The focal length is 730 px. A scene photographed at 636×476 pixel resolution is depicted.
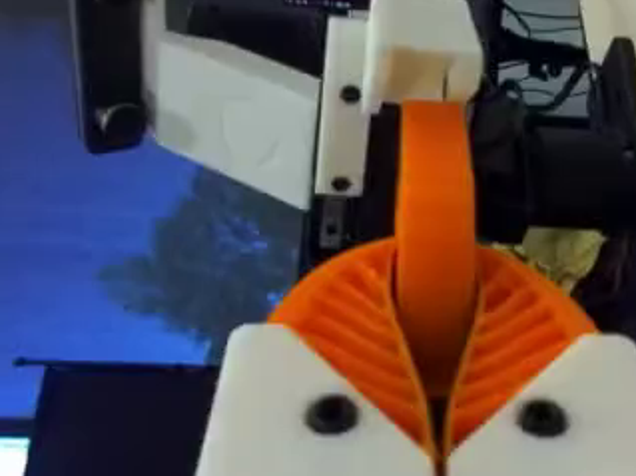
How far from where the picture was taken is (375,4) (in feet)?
0.792

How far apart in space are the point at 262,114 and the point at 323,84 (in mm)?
52

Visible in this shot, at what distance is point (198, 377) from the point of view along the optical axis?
83.84 inches

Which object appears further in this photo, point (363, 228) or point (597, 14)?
point (597, 14)

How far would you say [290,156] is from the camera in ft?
1.056

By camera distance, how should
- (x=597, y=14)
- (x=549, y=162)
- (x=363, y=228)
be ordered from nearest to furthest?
(x=363, y=228) → (x=549, y=162) → (x=597, y=14)

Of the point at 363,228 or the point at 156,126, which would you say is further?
the point at 156,126

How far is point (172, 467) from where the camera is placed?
2.004 meters

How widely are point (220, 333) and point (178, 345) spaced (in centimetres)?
14.2

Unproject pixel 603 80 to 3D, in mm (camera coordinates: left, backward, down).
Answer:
(-195, -476, -108)

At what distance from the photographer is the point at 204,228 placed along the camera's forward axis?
9.179ft

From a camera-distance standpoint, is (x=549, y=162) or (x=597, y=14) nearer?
(x=549, y=162)

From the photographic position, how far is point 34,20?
3.170m

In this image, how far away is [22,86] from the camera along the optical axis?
303.7 centimetres

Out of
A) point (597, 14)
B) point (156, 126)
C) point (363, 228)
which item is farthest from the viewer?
point (597, 14)

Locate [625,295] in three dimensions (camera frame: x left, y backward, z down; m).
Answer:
(-0.187, -0.425, 0.036)

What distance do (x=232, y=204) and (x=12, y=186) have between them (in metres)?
0.788

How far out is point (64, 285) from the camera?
2691mm

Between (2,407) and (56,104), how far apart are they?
1.179 metres

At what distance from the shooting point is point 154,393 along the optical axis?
210.3cm

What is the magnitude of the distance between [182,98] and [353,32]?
0.106 m

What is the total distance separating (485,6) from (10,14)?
280.4 centimetres

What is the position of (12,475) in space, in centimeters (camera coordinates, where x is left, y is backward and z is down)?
(90.2, -236.6, 71.2)
